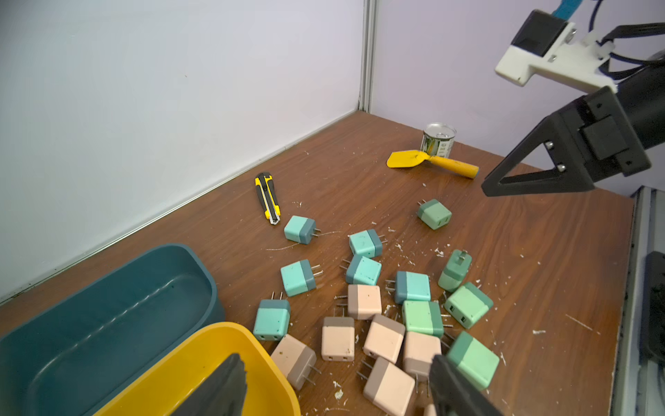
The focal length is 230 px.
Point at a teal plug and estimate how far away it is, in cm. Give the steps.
Position in the image: (455, 270)
Opposite edges: (445, 289), (465, 251)
Size in pixels = √((465 − 445)² + (289 − 251)²) = 43 px
Actual size ≈ 6.1 cm
Depth = focal length × actual size / size in pixels = 230 × 6.1 / 43 = 32.6 cm
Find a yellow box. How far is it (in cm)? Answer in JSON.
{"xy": [156, 395], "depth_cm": 24.7}
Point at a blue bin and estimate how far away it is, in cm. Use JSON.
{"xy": [77, 354], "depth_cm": 31.3}
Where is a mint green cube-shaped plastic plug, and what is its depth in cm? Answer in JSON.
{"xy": [469, 356], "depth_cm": 26.9}
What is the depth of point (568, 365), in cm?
28.5
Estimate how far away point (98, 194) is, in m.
0.42
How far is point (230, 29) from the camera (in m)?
0.46
